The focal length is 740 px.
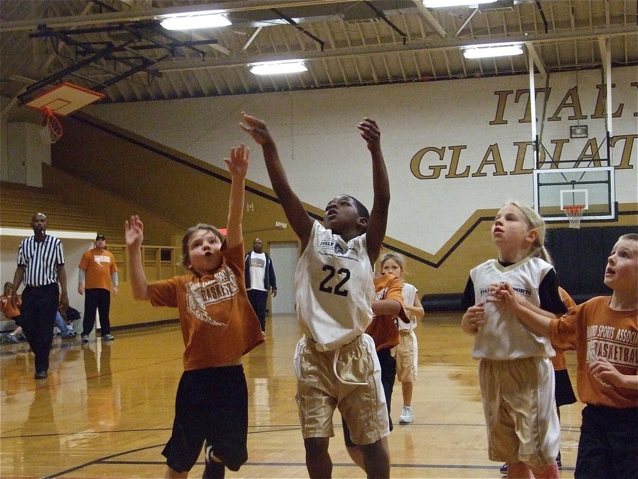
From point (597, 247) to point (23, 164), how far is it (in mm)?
15437

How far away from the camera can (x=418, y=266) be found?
1898 cm

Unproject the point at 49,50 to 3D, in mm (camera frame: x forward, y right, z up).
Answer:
(19047, -6977, 4883)

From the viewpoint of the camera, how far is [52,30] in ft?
51.3

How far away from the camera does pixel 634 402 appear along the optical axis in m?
2.84

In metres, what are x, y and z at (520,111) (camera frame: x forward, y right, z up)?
(18.28, 5.02, 3.18)

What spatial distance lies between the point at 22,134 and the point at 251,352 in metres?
12.9

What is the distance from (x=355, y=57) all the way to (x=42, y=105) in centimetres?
761

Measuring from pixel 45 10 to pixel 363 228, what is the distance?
1708 centimetres

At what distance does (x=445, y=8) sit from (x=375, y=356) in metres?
14.3

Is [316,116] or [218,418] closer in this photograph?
[218,418]

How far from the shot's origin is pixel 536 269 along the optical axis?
3473 mm

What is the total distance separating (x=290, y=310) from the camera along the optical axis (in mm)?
20672

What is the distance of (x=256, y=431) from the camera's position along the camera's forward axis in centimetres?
551

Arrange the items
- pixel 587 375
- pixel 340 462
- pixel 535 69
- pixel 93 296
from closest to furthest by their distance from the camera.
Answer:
pixel 587 375
pixel 340 462
pixel 93 296
pixel 535 69

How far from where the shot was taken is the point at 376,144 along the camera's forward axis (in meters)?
3.33

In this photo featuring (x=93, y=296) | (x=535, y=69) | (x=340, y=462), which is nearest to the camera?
(x=340, y=462)

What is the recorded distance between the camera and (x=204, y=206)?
2064 cm

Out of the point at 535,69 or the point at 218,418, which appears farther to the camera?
the point at 535,69

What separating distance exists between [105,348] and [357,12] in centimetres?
836

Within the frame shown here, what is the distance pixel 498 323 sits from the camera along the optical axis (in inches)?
134

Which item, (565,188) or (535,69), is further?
(535,69)

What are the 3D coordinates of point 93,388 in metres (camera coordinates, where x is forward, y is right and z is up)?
(7.89, -2.42, -1.59)
